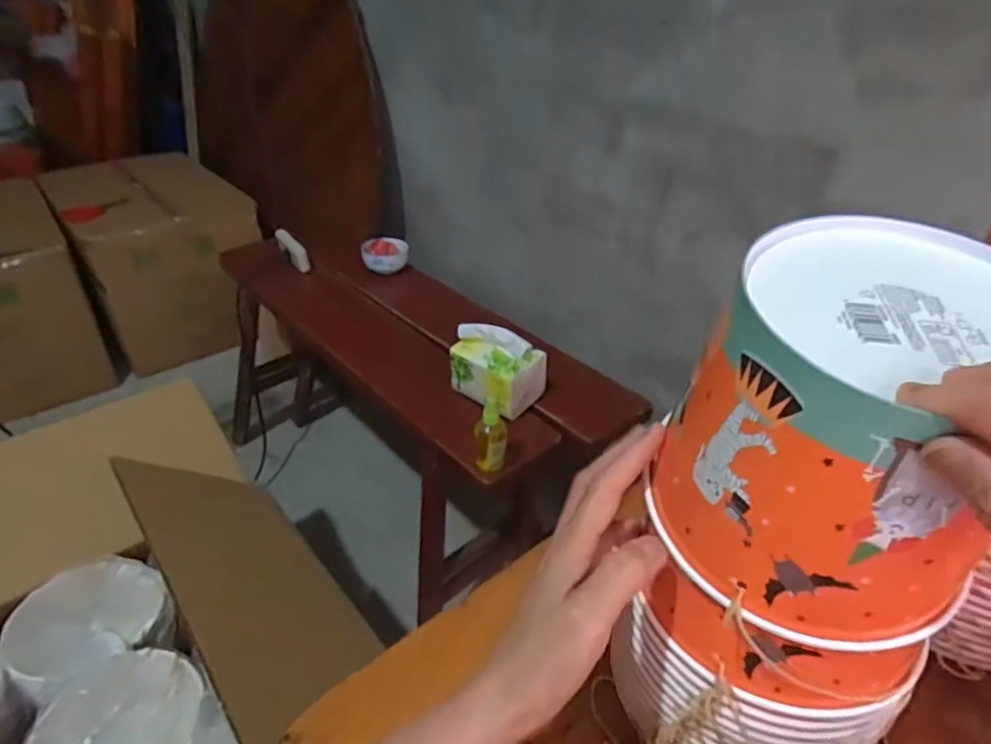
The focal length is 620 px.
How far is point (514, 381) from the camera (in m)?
0.948
